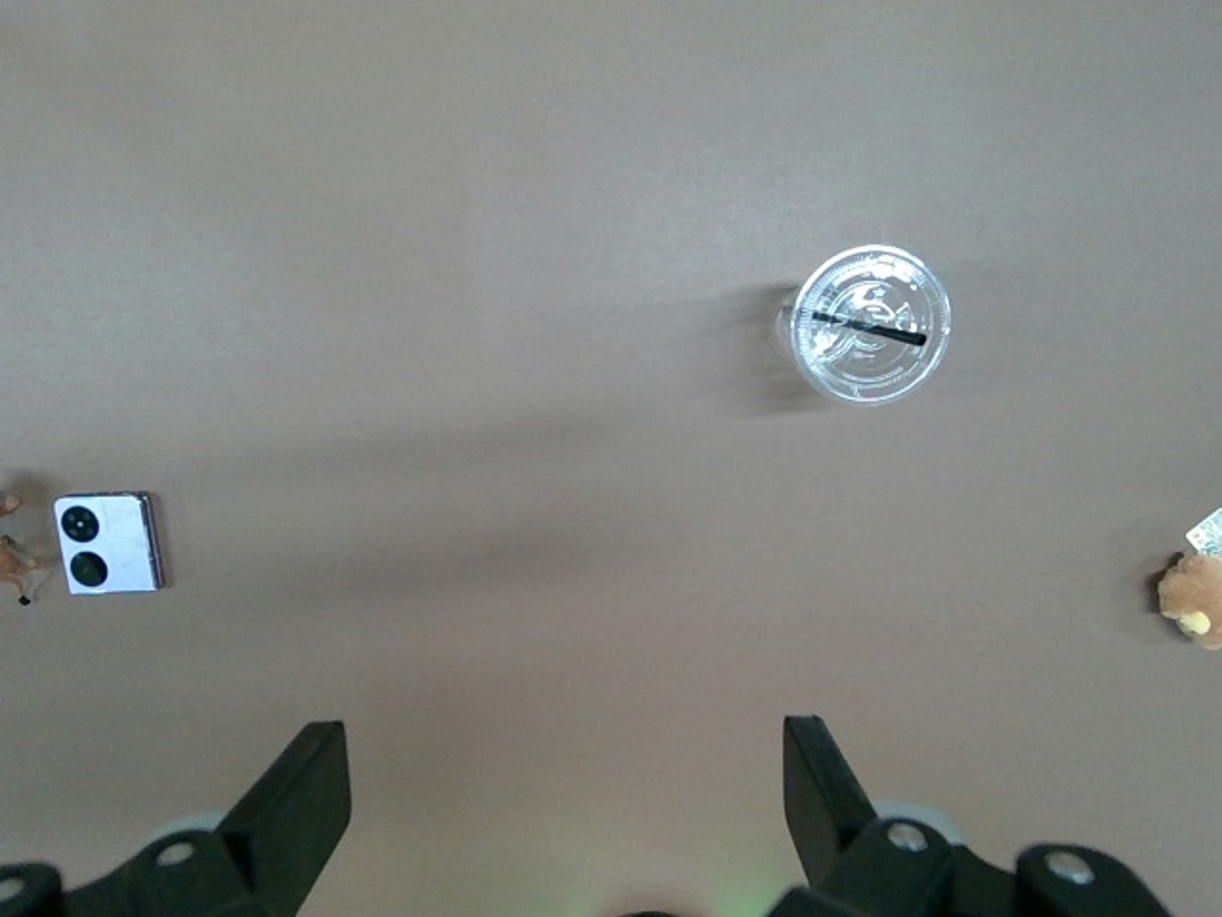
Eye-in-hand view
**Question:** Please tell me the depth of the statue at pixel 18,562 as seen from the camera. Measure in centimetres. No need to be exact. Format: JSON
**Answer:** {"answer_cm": 62}

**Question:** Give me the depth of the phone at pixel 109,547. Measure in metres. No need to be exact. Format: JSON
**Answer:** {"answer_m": 0.62}

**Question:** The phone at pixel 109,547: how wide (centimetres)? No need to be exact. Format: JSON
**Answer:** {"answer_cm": 8}

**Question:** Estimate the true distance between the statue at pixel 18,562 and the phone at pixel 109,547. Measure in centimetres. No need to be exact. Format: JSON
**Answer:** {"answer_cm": 8}

